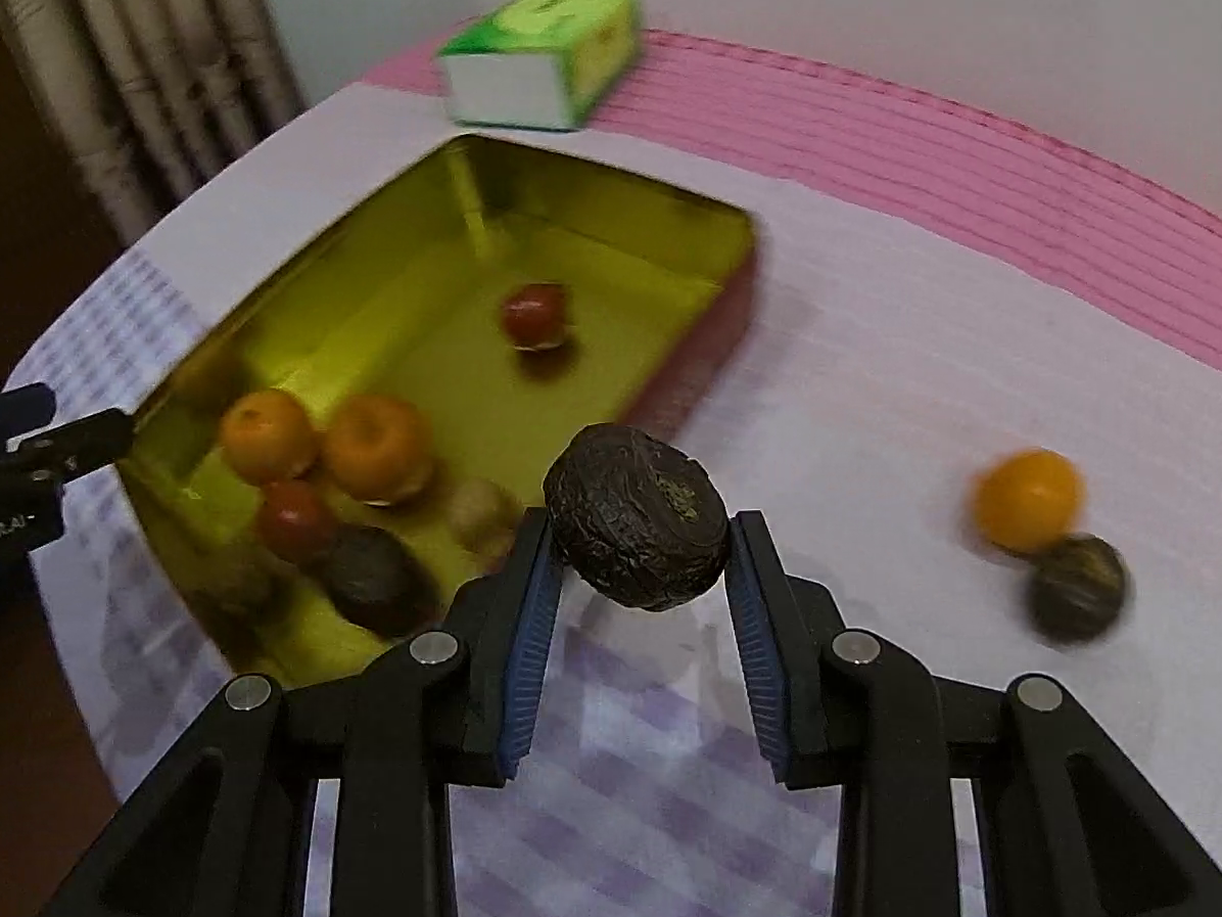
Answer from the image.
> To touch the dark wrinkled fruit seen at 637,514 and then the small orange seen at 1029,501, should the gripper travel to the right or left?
Right.
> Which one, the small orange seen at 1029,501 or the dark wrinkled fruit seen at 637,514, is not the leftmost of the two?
The small orange.
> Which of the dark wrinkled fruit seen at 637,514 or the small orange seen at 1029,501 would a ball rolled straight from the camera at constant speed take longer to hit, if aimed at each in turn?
The small orange.
